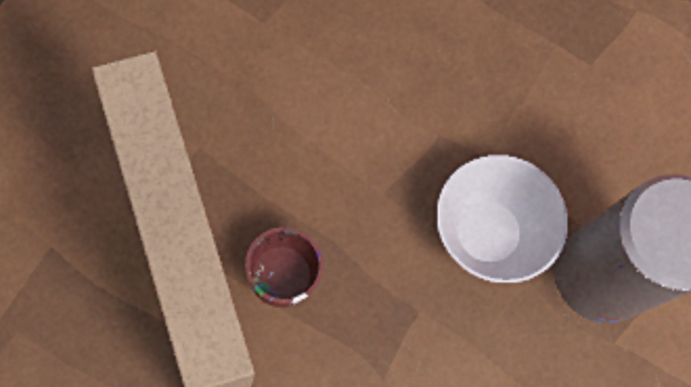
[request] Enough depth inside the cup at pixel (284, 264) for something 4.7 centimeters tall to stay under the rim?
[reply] no
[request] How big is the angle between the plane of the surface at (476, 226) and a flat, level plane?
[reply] 0°
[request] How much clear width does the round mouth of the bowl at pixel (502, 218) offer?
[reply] 8.0 centimeters
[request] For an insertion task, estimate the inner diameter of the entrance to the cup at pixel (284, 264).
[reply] 4.3 centimeters
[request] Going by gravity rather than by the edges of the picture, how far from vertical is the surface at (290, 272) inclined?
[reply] 90°
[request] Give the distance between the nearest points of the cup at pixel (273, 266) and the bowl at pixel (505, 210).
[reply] 7.6 centimeters
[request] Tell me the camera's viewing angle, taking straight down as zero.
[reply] 18°
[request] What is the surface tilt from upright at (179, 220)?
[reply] 90°
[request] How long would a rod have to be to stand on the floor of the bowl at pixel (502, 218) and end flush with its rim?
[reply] 3.4 centimeters
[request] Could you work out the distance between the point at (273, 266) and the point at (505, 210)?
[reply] 16.1 centimeters
